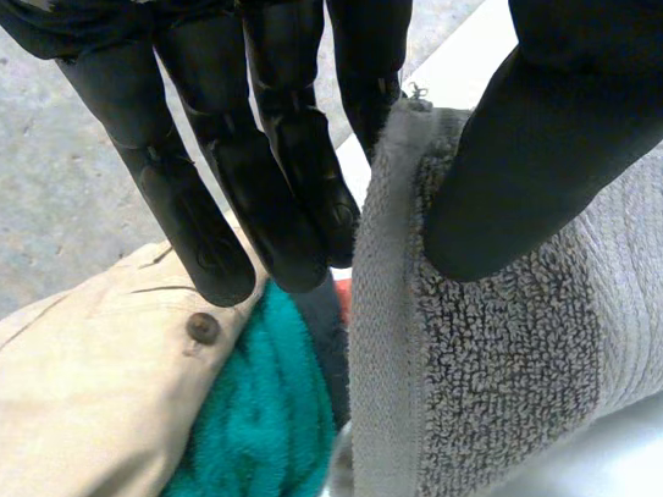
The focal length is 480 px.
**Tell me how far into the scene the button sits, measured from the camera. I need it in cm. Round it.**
approx. 23 cm

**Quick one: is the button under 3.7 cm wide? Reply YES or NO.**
YES

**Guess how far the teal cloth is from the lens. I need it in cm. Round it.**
approx. 22 cm

